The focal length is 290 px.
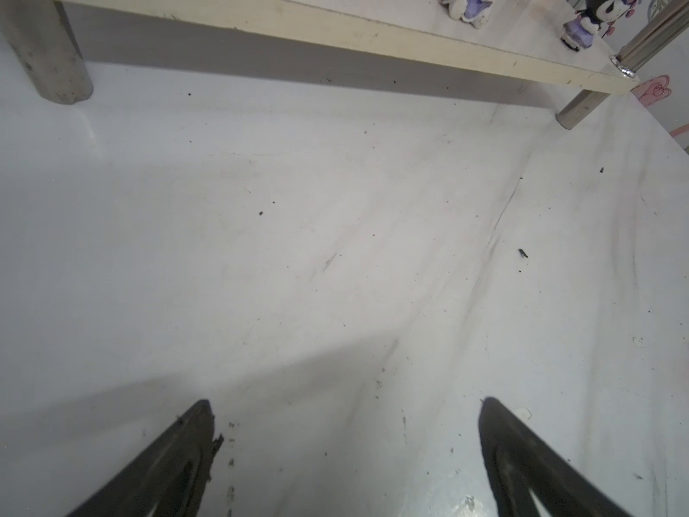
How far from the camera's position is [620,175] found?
334mm

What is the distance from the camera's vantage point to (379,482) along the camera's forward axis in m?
0.12

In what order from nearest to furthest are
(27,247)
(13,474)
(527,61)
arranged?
(13,474)
(27,247)
(527,61)

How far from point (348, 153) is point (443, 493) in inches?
7.09

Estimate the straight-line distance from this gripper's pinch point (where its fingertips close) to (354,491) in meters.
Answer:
0.04

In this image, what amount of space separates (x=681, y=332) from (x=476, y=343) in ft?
0.71

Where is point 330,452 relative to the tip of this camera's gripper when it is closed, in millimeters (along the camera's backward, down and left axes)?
(-24, 25, 6)

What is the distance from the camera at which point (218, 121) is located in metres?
0.17

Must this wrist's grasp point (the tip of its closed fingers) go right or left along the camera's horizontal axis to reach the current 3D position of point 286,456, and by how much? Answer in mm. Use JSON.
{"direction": "left", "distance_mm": 23}

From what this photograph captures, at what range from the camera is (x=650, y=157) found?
0.40 m

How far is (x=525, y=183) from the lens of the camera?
0.26 meters

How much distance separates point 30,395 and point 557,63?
1.158 ft

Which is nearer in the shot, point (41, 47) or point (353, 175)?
point (41, 47)

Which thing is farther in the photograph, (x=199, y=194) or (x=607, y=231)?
(x=607, y=231)

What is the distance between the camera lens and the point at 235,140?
0.17m

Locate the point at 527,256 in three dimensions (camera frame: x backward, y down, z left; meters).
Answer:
(-0.214, -0.001, -0.136)

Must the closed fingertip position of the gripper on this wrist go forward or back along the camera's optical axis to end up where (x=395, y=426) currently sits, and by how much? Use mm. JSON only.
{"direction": "forward", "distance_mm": 37}

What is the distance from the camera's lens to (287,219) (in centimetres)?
15.8

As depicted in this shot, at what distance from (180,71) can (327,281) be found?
0.15 metres

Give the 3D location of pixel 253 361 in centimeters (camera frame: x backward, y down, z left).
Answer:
(-12.4, 4.0, 3.8)

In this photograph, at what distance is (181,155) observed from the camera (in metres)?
0.15

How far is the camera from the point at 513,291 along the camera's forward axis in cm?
19.3

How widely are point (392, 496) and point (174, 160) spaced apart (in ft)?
0.58

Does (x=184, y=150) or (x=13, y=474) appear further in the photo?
(x=184, y=150)

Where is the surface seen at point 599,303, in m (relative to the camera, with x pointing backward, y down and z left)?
(-0.218, 0.032, -0.193)

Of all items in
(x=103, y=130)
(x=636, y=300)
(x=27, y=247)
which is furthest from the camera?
(x=636, y=300)

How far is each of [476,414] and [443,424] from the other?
21mm
